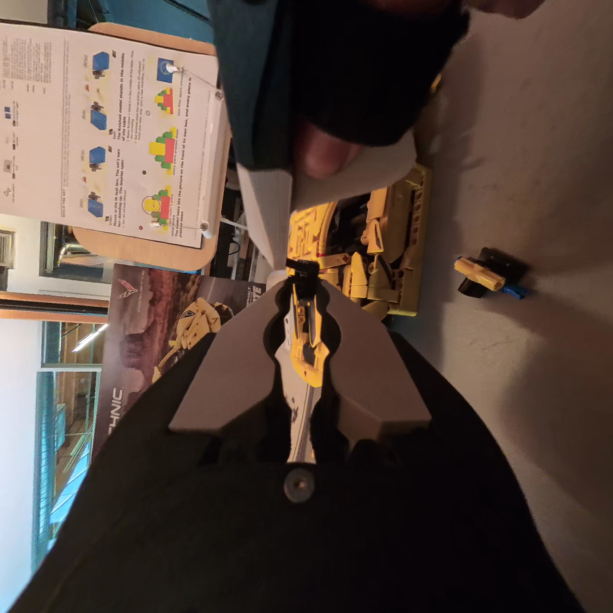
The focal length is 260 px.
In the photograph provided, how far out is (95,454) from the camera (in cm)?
41.4

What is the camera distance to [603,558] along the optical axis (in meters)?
0.092

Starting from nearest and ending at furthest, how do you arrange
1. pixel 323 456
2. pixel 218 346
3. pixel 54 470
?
pixel 218 346 → pixel 323 456 → pixel 54 470

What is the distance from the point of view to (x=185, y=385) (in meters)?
0.074

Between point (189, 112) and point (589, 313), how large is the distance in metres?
0.510

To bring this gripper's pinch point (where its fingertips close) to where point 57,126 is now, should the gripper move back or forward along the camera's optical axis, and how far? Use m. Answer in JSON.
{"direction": "forward", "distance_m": 0.249}

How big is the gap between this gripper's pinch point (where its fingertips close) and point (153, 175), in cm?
40.5

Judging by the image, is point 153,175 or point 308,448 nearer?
point 308,448

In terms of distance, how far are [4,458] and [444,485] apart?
16.659 feet

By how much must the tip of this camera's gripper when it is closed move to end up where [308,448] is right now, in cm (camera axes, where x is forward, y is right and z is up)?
(14.9, 0.3, -18.1)

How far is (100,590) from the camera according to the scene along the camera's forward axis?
0.038 meters

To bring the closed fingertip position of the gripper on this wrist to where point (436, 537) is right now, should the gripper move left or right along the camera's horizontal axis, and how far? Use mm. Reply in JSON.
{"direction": "right", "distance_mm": 22}

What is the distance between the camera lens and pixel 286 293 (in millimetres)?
121

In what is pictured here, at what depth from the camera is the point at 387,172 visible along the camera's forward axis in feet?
0.288

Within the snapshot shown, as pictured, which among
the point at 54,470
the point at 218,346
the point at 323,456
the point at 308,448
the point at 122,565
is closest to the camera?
the point at 122,565

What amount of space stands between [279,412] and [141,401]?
30.5cm

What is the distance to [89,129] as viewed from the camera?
0.400 m

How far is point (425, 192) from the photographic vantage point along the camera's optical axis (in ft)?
0.575

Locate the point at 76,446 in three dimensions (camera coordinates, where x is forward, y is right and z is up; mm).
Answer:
(4256, -3807, -2322)

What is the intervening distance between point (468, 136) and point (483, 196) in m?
0.044

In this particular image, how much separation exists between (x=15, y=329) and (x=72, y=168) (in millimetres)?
3880

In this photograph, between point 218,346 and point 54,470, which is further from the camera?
point 54,470

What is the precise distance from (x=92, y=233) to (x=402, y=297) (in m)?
0.503

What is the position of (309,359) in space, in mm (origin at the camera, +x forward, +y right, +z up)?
(213, 2, -44)

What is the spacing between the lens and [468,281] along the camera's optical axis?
133 mm

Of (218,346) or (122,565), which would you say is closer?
(122,565)

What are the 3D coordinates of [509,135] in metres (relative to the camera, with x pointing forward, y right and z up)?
(0.136, 0.107, 0.090)
